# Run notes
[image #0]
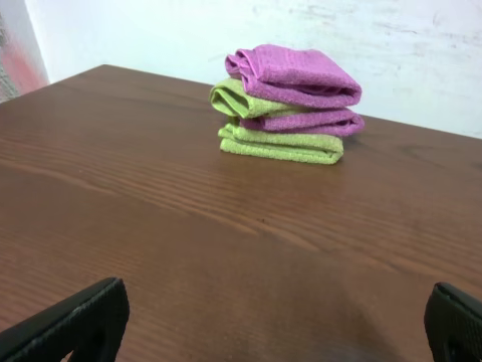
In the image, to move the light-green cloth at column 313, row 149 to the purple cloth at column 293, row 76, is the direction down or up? Up.
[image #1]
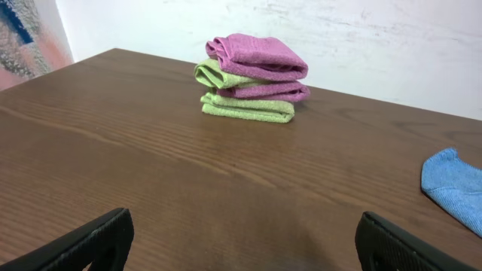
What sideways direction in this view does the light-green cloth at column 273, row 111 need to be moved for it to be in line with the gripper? Left.
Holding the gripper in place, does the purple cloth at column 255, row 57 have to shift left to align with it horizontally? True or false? True.
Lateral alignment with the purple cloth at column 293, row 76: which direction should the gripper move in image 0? Right.
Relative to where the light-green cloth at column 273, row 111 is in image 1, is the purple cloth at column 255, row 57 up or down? Up.
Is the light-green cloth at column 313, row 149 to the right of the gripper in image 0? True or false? True.
